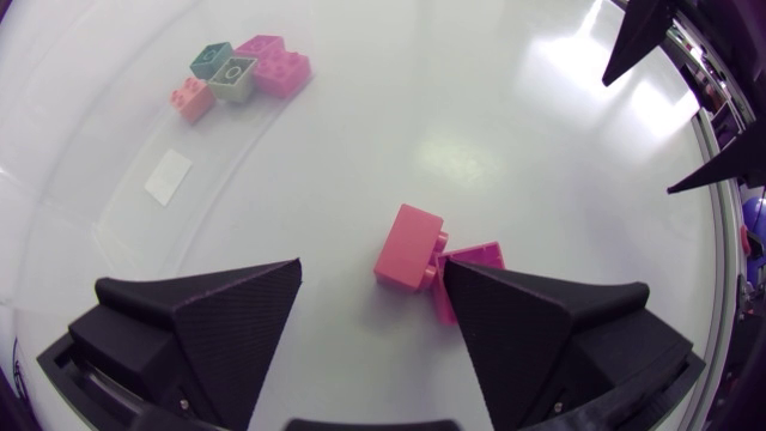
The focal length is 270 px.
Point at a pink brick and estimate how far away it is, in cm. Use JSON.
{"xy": [405, 267], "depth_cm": 9.8}
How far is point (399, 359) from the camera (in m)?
0.115
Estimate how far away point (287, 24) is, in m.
0.243
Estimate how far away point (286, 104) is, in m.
0.187
